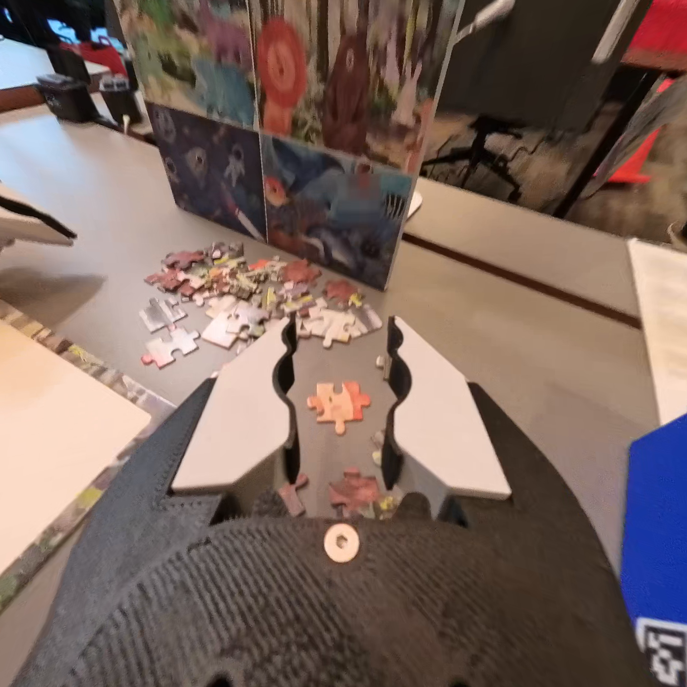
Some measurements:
Input: Depth estimate for the point at column 582, row 344, please. Measure in centimeters.
Output: It's 26.9 centimetres away.
Input: How far from the camera would you say the point at column 516, row 161 is? Measure in centimeters.
Output: Roughly 220.5 centimetres.
Input: am i right that the point at column 520, row 58 is further from camera than the point at column 271, row 501
Output: yes
Input: Tell me whether the point at column 0, row 535 is closer to the camera than the point at column 533, row 176.
Output: yes
